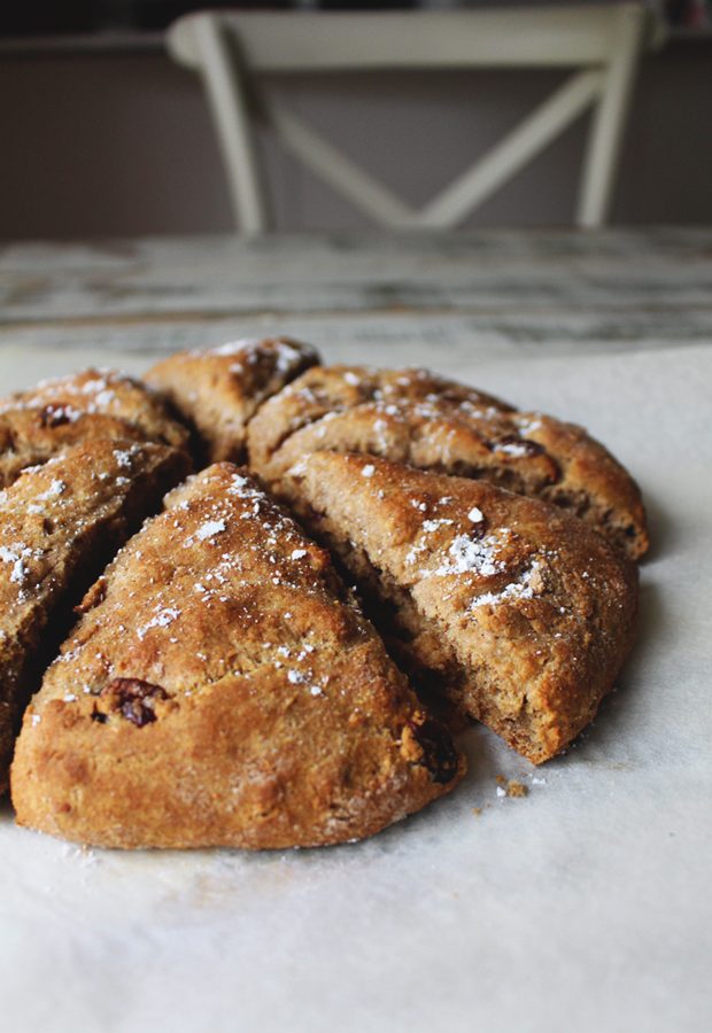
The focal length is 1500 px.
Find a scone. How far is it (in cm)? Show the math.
Location: (225, 693)
Edge pixels: (43, 686), (446, 731)
Span in the image = sqrt((446 - 43)^2 + (731 - 686)^2) = 406 px
Actual span: about 7.8 cm
Depth = focal length * actual span / span in the image = 1500 * 7.8 / 406 = 28.8 cm
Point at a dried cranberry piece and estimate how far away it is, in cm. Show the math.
Location: (436, 750)
Edge pixels: (424, 721), (450, 781)
Span in the image = sqrt((450 - 424)^2 + (781 - 721)^2) = 65 px
Actual span: about 1.3 cm
Depth = focal length * actual span / span in the image = 1500 * 1.3 / 65 = 30.0 cm
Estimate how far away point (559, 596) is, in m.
0.310
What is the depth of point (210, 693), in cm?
28.7
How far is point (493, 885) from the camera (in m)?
0.280
